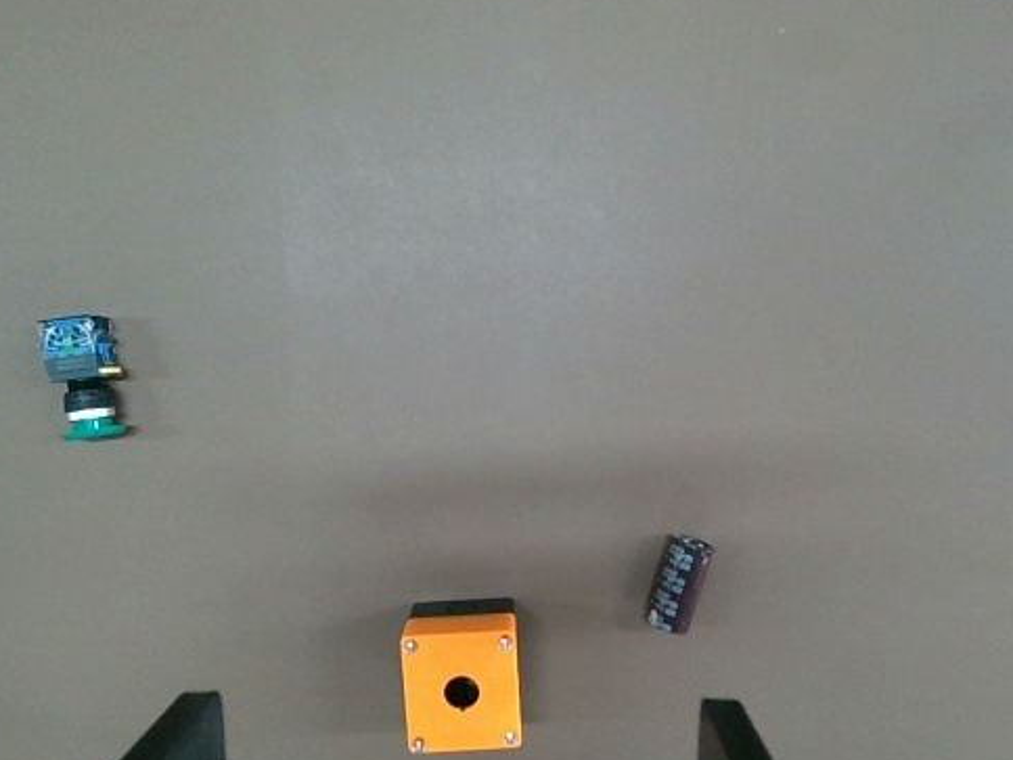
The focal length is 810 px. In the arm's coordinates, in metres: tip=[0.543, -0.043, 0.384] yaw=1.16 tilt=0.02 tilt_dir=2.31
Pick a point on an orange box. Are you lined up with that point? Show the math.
Orange box: pixel (459, 645)
Where the gripper would land: (495, 459)
Gap right in the picture: about -0.022 m
Gap up in the picture: about -0.109 m
Picture right, in the arm's axes = (cos(yaw), sin(yaw)) = (cos(1.16), sin(1.16)) = (0.399, 0.917)
Picture up, in the arm's axes = (-sin(yaw), cos(yaw)) = (-0.917, 0.399)
Move = gap right * picture right + gap up * picture up = -0.022 * (0.399, 0.917) + (-0.109) * (-0.917, 0.399) = (0.091, -0.064) m
New position = tip + move = (0.543, -0.043) + (0.091, -0.064) = (0.634, -0.107) m
Length of the move = sqrt(0.091^2 + (-0.064)^2) = 0.111 m
Lined up (within 0.02 m)? 0.111 >= 0.02, so no
